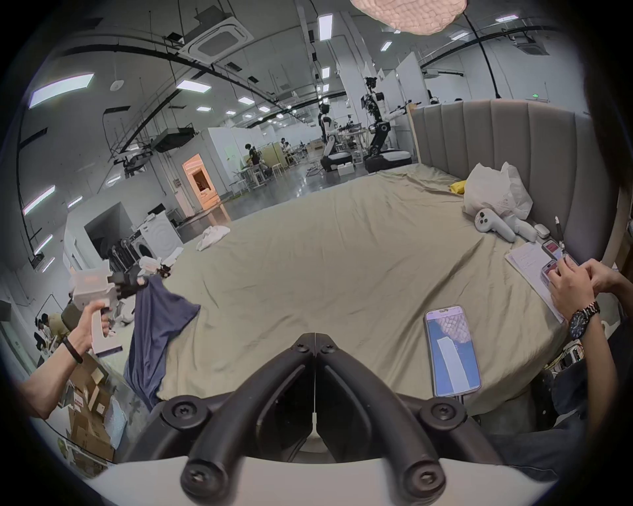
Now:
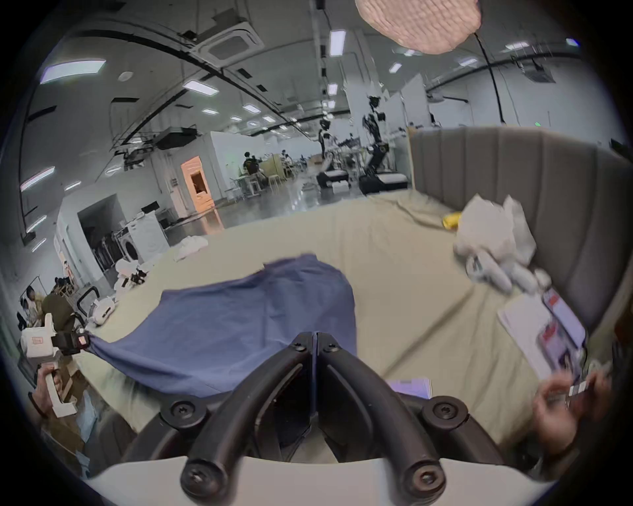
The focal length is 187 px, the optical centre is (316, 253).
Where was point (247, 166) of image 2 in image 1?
[251, 157]
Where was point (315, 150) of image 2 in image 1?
[314, 135]
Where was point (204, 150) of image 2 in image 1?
[203, 147]
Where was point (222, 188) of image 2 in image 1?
[226, 183]
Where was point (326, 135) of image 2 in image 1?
[326, 119]
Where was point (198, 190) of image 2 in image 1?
[201, 187]
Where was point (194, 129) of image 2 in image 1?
[190, 128]
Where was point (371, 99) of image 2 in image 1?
[367, 80]
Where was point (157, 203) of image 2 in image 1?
[163, 205]
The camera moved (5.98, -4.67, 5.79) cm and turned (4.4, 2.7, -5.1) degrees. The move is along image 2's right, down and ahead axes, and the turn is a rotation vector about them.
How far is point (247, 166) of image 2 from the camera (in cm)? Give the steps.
Same point in image 1: (251, 157)
Lens distortion: too large to triangulate
Estimated depth ≈ 603.0 cm
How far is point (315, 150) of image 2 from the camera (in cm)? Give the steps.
Same point in image 1: (314, 135)
Lens distortion: too large to triangulate
Estimated depth ≈ 641.2 cm
